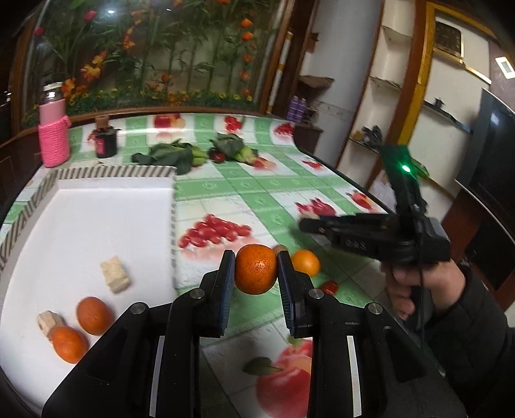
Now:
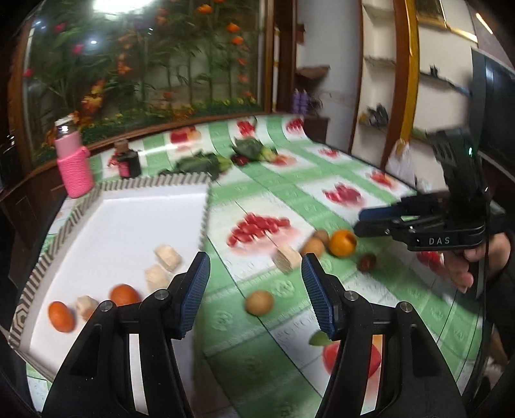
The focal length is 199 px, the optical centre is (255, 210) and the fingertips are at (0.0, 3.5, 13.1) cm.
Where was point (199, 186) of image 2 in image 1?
[162, 181]
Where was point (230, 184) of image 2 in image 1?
[200, 180]
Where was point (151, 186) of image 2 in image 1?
[110, 176]
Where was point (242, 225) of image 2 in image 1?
[199, 226]
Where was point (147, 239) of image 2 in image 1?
[101, 235]
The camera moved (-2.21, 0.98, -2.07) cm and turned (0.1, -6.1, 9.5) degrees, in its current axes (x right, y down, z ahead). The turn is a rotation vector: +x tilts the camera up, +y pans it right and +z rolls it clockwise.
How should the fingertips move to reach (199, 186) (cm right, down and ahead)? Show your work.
Match in image 1: (162, 181)
Lens distortion: too large to triangulate
Depth by eye ≈ 31.7 cm
Right of the camera ≈ -9.1 cm
Down from the camera ≈ -3.8 cm
Offset = (right, down, depth) − fingertips = (-9.1, -3.8, 31.7) − (0.0, 3.5, 13.1) = (-9.1, -7.3, 18.6) cm
Would the fingertips close on that exact spot? no
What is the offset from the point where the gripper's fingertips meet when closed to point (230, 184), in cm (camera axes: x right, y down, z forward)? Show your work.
Match in image 1: (200, 180)
Lens distortion: too large to triangulate
Depth by eye ≈ 37.1 cm
Right of the camera = (x − centre x) × depth ÷ focal length = (230 − 255) × 37.1 ÷ 199 = -4.7 cm
Down from the camera = (y − centre y) × depth ÷ focal length = (184 − 210) × 37.1 ÷ 199 = -4.8 cm
Offset = (right, down, depth) − fingertips = (-4.7, -4.8, 37.1) − (0.0, 3.5, 13.1) = (-4.7, -8.3, 24.0) cm
Would the fingertips close on that exact spot? no
